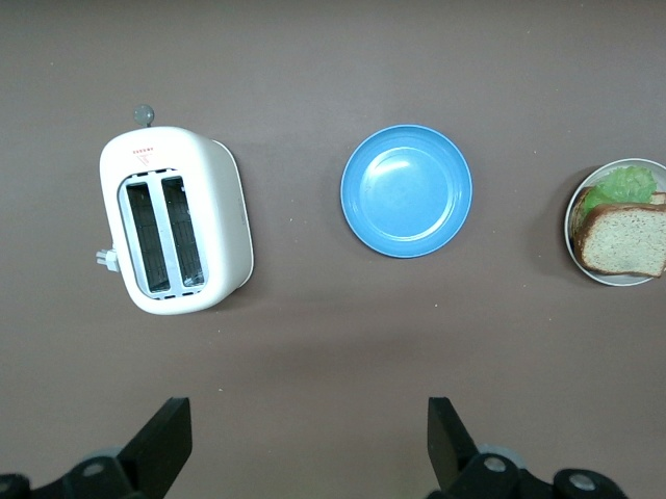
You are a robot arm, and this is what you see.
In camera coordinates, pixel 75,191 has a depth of 0.620 m.
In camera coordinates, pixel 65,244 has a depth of 0.630 m.
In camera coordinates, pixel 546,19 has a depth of 0.598 m.
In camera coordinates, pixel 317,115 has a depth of 0.611 m.
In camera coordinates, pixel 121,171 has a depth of 0.457 m.
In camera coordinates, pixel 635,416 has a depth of 0.684 m.
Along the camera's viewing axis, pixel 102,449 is 0.675 m out.
